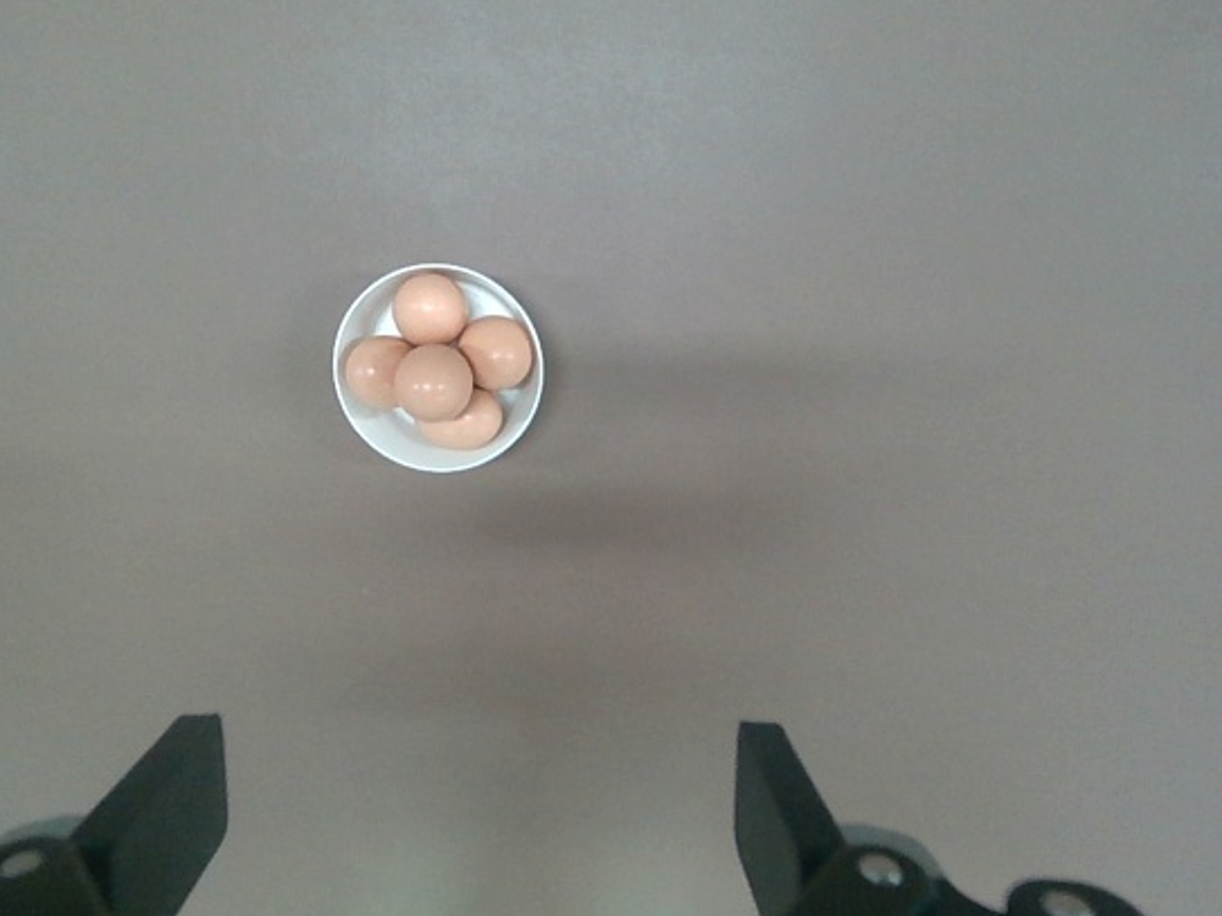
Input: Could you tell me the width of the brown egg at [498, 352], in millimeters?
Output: about 38 mm
